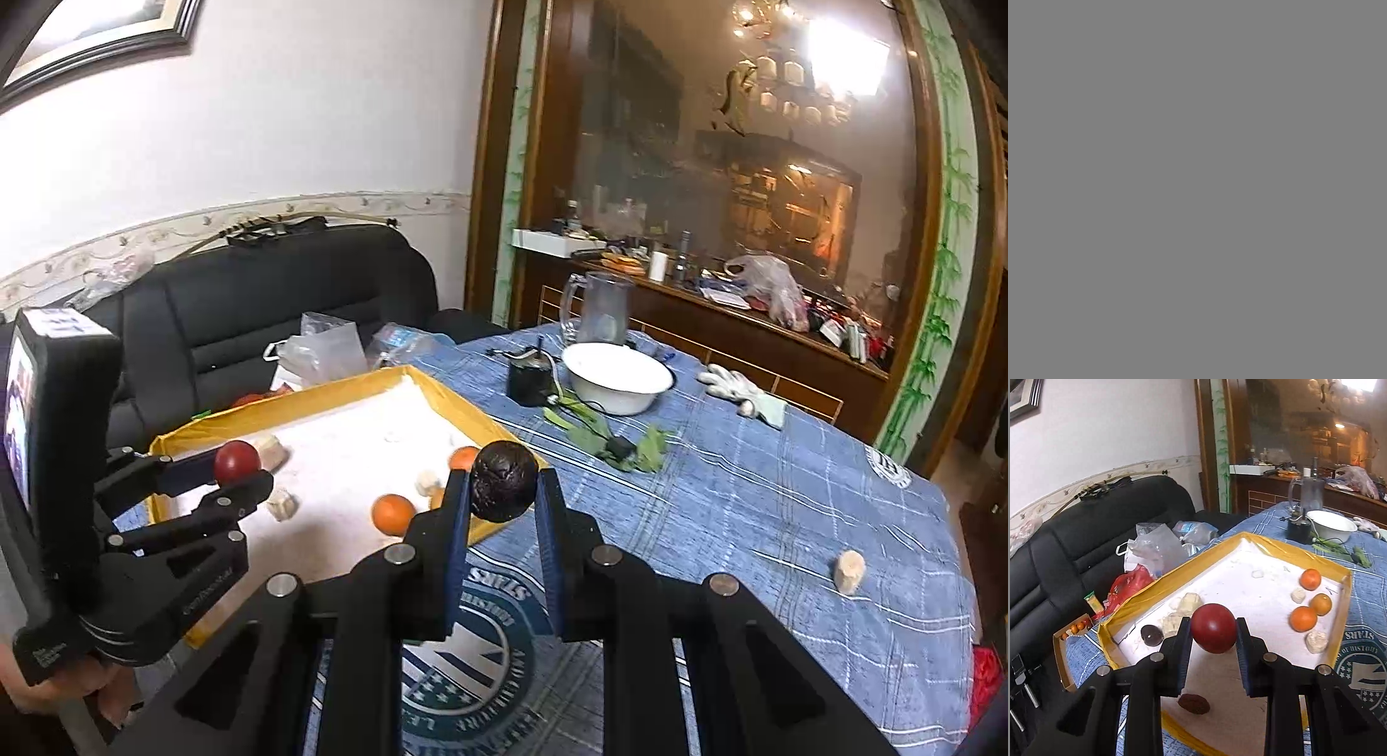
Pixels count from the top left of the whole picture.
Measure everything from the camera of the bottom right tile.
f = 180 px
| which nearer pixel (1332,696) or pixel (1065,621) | pixel (1332,696) |
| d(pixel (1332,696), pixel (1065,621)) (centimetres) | 89.2 |
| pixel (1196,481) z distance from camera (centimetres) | 147.9 |
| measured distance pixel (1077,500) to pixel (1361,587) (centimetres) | 118.5 |
